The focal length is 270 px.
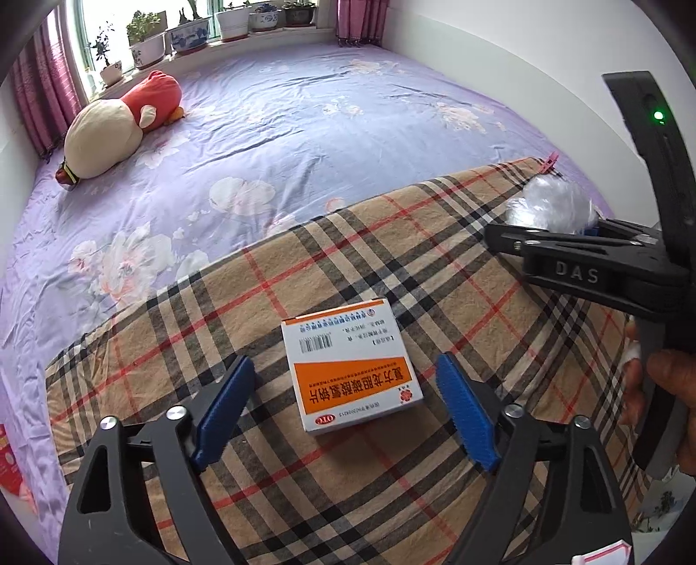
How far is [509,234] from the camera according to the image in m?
0.144

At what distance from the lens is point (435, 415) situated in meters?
0.111

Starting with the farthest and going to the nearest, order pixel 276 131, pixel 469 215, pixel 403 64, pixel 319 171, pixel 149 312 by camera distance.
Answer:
1. pixel 403 64
2. pixel 276 131
3. pixel 319 171
4. pixel 469 215
5. pixel 149 312

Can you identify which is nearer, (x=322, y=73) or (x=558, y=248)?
(x=558, y=248)

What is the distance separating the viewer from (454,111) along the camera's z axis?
0.809 metres

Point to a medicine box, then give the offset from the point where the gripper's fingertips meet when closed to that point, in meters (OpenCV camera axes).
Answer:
(350, 367), offset (0.002, -0.001, -0.023)

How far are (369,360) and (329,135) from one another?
0.685 metres

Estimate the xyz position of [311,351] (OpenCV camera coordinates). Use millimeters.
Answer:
(-15, 28, 111)

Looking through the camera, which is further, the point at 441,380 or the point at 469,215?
the point at 469,215

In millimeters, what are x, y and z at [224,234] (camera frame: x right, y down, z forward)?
(-230, -99, 463)

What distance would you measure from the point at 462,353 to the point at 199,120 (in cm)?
97.7

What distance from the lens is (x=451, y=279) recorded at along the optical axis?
15.0 centimetres

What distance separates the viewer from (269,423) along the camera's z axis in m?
0.106

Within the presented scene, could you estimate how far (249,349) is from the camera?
4.81 inches

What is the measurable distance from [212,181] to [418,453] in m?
0.617

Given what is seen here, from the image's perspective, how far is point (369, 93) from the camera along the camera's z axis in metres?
0.826

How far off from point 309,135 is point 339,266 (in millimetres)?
625

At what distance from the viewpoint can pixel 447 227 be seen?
0.170 m
